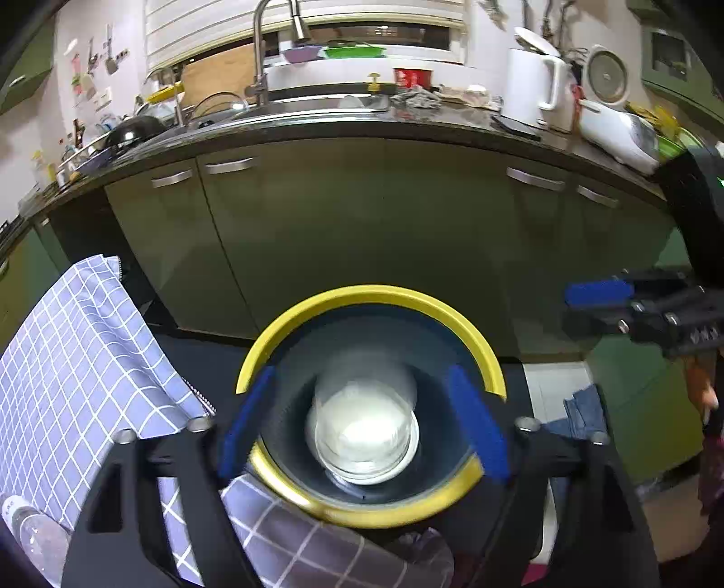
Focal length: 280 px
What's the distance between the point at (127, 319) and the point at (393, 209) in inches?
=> 19.5
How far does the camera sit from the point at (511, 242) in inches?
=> 21.8
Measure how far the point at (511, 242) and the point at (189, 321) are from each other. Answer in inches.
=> 43.0
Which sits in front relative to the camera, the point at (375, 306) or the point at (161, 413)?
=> point at (161, 413)
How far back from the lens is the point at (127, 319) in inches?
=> 9.6
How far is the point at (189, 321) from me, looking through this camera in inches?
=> 36.8
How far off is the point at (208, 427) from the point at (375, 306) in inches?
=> 9.5
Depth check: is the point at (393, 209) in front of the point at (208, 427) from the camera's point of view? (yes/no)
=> no
